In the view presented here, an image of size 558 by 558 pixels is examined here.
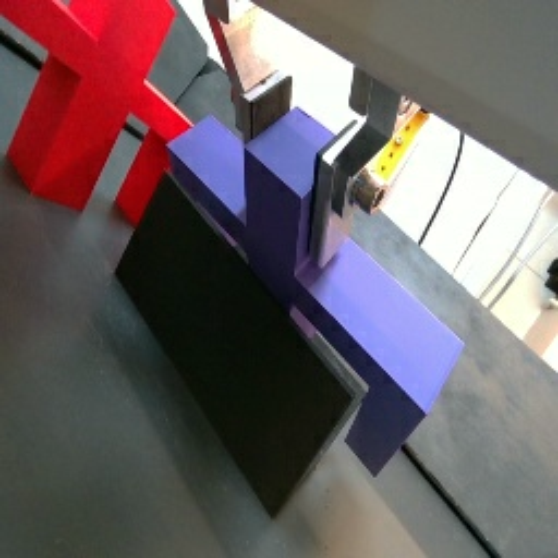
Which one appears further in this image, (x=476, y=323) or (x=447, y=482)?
(x=476, y=323)

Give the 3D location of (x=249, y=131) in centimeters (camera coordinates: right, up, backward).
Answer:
(-0.9, 4.2, -12.9)

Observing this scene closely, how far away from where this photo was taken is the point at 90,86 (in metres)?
0.17

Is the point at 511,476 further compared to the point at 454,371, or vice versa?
the point at 454,371

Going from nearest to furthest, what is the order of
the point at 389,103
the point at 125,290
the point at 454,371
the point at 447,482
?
the point at 389,103
the point at 125,290
the point at 447,482
the point at 454,371

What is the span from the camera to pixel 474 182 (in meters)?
2.51

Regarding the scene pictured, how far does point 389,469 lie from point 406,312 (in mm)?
166

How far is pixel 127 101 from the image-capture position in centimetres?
18.6

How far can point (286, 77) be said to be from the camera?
0.13m

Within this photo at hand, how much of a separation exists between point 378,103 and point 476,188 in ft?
9.39

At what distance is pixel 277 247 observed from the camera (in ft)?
0.46

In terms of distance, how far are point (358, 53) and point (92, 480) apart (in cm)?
10.3

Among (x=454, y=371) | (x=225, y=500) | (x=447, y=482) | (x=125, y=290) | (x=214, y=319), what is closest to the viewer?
(x=225, y=500)

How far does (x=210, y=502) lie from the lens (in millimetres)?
116

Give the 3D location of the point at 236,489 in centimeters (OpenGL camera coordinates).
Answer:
(-1.4, -5.9, -12.9)

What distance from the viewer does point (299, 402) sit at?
131 mm

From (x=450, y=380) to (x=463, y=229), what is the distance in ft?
8.19

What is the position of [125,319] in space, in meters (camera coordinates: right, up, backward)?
(-0.067, -0.013, -0.155)

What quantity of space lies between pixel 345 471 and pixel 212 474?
10.9 centimetres

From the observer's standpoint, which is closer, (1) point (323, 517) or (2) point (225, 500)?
(2) point (225, 500)

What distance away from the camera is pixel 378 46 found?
0.07 metres

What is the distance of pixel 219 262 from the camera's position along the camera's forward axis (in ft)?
0.50

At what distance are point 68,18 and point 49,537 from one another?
6.02 inches
